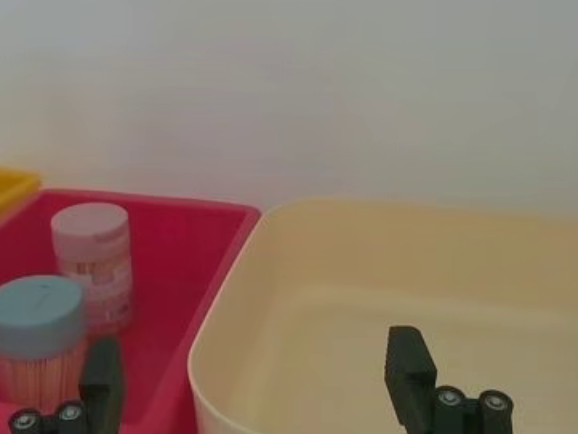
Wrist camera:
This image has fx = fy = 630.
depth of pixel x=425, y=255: 0.467 metres
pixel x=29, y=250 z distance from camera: 0.457 metres
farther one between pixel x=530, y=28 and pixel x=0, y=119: pixel x=0, y=119
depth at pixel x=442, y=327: 0.454 metres
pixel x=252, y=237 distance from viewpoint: 0.400 metres
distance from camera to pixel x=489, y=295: 0.465 metres
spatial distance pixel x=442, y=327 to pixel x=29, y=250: 0.306 metres
